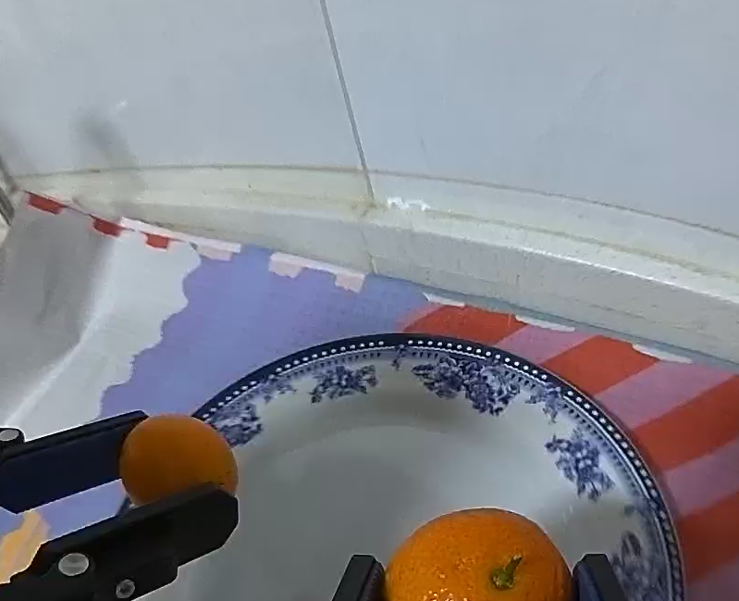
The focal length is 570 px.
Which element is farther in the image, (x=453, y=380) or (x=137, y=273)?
(x=137, y=273)

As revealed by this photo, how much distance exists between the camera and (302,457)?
0.225 m

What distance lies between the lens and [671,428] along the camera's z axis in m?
0.190

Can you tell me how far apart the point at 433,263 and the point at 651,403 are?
117 mm

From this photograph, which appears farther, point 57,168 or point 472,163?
point 57,168

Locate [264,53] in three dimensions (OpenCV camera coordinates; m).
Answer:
(-0.053, -0.119, 0.252)

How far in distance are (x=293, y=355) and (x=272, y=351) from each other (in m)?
0.026

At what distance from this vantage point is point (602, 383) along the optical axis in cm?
21.0

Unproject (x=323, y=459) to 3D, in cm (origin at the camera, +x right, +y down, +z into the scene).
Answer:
(-1.9, 6.3, 22.2)

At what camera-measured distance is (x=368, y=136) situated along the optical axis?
25.6 cm

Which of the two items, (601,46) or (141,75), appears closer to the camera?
(601,46)

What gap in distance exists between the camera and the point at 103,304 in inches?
14.21

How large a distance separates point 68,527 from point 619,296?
275 millimetres

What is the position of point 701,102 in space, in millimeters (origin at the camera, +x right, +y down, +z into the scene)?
(104, -72, 159)

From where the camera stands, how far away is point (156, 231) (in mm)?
359

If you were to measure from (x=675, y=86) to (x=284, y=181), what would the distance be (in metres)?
0.204

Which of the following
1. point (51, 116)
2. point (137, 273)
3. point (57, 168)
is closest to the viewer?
point (137, 273)

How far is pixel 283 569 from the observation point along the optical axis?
19.1cm

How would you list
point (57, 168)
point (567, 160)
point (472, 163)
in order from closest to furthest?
point (567, 160) → point (472, 163) → point (57, 168)

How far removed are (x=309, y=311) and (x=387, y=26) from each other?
0.141 metres

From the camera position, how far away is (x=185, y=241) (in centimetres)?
34.6

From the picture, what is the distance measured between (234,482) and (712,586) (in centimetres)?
15.8

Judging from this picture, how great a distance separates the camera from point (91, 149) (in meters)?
0.400
